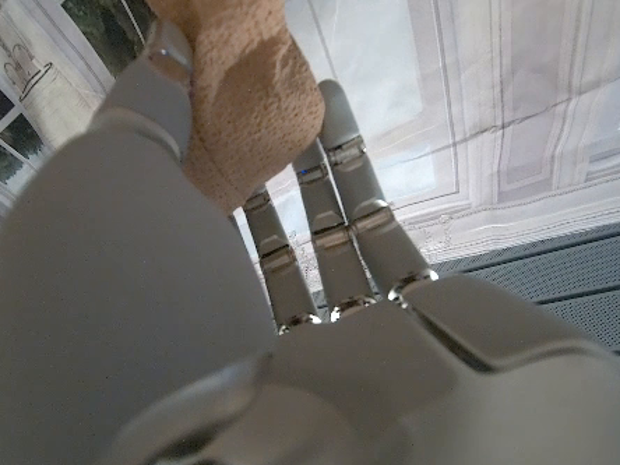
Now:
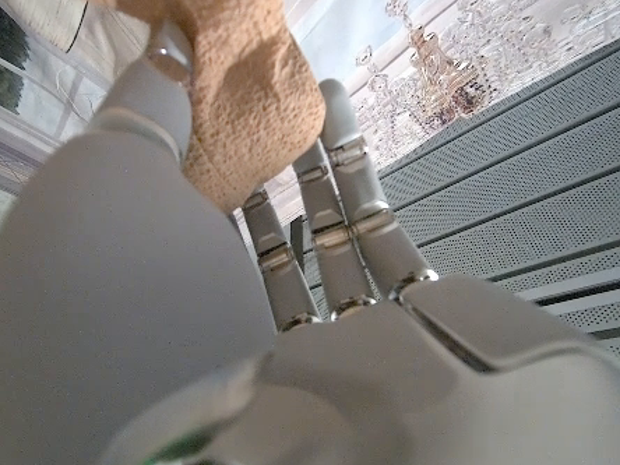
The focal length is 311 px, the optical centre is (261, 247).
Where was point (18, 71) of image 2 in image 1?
[22, 159]
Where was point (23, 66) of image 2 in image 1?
[28, 157]
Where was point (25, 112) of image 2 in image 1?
[12, 184]
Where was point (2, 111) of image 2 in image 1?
out of view
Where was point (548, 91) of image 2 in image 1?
hidden
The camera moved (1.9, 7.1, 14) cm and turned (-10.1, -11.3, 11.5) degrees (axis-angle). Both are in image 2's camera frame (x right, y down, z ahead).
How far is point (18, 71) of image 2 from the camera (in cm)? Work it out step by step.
In image 1: (22, 159)
Lens distortion: small, but non-square pixels can throw off triangulation
Estimated depth ≈ 46.7 cm
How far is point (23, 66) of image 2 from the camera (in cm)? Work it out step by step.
In image 1: (28, 157)
Lens distortion: small, but non-square pixels can throw off triangulation
Estimated depth ≈ 46.1 cm
